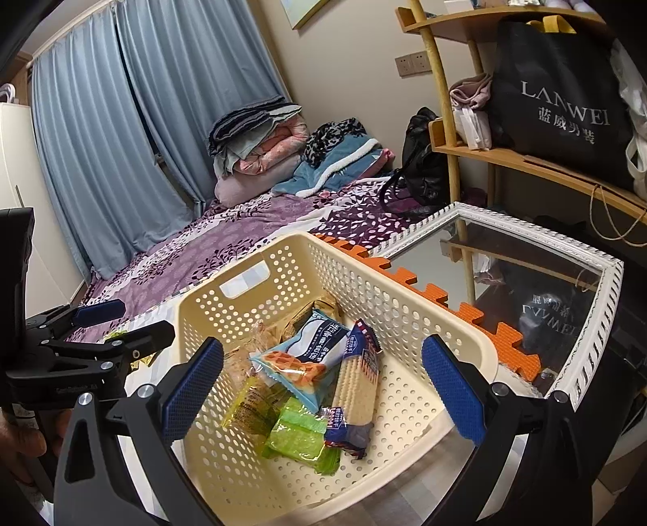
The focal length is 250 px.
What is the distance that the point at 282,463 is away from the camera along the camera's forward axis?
17.5 centimetres

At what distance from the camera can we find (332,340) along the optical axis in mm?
231

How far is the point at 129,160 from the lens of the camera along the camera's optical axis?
1097 millimetres

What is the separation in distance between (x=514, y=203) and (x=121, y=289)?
5.696ft

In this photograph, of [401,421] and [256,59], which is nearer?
[401,421]

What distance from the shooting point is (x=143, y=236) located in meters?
1.339

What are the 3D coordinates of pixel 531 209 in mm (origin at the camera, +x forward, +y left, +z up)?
(556, -646, 177)

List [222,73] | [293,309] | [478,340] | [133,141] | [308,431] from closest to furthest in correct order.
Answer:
[478,340] → [308,431] → [293,309] → [133,141] → [222,73]

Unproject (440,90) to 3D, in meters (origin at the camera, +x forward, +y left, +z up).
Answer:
(0.397, -0.257, 0.386)

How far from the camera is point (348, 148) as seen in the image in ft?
3.612

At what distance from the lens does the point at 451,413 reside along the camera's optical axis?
2.93 inches

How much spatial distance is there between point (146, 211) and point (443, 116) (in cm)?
164.0

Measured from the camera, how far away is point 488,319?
0.247m

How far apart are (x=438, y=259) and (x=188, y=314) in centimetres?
37.8

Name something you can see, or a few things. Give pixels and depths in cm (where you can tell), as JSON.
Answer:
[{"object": "white-framed mirror", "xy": [525, 274]}, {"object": "long cracker sleeve", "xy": [358, 389], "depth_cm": 18.1}, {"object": "light-blue waffle pack", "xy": [301, 360], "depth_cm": 22.0}, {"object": "cream perforated basket", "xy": [404, 300], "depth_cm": 17.4}]

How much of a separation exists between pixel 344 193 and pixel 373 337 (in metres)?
0.868

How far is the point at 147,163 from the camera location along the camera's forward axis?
45.35 inches

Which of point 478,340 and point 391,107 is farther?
point 391,107
